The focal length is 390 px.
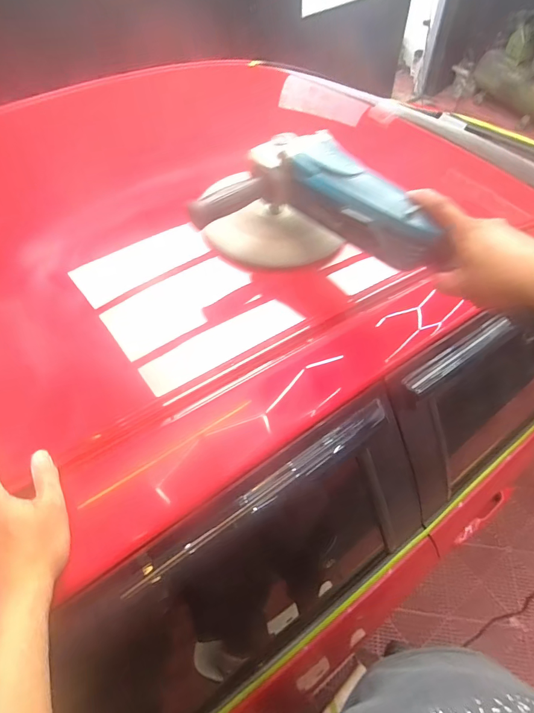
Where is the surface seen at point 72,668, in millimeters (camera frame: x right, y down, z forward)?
(-472, 754, 952)

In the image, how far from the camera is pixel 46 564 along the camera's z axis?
349mm

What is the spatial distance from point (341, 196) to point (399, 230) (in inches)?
3.23

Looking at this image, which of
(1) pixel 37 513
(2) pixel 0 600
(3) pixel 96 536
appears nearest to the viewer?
(2) pixel 0 600

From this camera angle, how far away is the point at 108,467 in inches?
17.33

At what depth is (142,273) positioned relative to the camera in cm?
59.7

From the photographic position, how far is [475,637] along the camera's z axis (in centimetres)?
156.4

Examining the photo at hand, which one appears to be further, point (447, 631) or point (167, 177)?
point (447, 631)

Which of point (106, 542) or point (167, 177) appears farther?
point (167, 177)

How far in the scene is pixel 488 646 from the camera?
154.0cm

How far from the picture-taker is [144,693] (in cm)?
105.6

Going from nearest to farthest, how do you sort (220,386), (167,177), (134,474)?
1. (134,474)
2. (220,386)
3. (167,177)

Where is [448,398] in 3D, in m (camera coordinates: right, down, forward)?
(0.716, 0.165, 1.548)

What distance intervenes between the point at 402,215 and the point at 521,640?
6.146 ft

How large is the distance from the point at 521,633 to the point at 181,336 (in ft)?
6.046

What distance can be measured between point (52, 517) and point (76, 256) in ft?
1.234

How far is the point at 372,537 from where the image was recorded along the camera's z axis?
0.771m

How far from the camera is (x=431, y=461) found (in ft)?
2.204

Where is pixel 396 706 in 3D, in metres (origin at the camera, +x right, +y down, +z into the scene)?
(0.132, 0.357, 0.401)

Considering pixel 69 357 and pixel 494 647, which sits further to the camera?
pixel 494 647

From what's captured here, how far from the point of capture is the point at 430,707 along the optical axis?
355mm

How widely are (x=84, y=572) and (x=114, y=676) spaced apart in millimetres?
910

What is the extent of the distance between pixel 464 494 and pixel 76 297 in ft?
3.085
